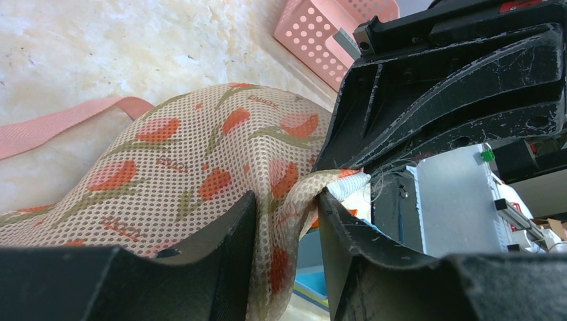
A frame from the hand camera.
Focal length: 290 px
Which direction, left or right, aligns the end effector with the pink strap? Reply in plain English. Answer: The pink strap is positioned to the gripper's left.
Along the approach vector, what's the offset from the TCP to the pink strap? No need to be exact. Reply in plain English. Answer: The remaining forward travel before the fingers are even with the pink strap is 6 cm.
